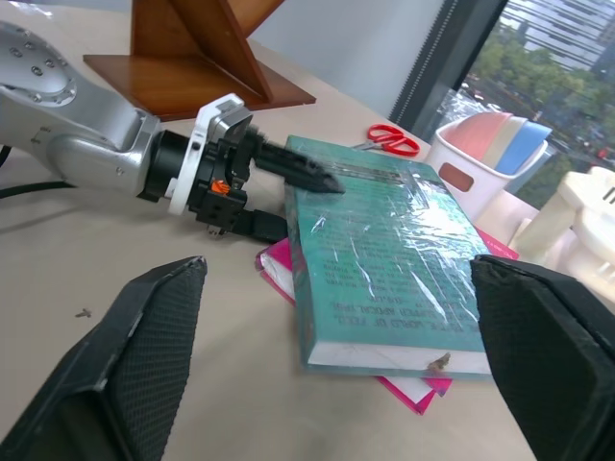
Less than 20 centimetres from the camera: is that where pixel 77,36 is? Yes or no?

No.

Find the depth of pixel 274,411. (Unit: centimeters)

21.4 centimetres.

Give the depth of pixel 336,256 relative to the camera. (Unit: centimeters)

26.2 centimetres.

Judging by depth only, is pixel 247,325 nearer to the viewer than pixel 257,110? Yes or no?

Yes.

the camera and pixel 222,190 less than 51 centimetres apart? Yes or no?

Yes.

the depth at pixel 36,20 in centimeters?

54.5 centimetres.

